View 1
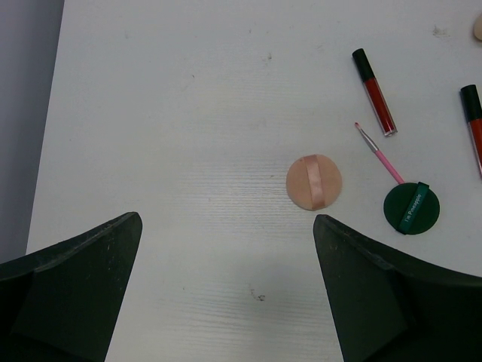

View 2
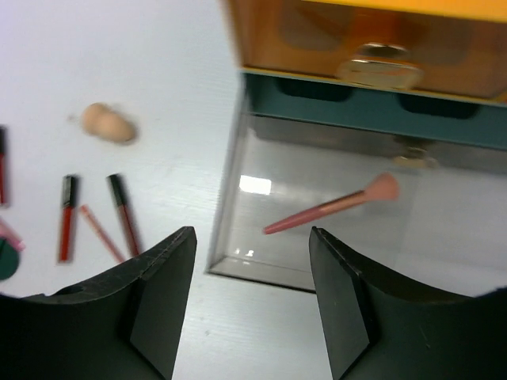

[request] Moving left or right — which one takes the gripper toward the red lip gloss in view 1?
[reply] right
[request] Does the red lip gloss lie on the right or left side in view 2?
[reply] left
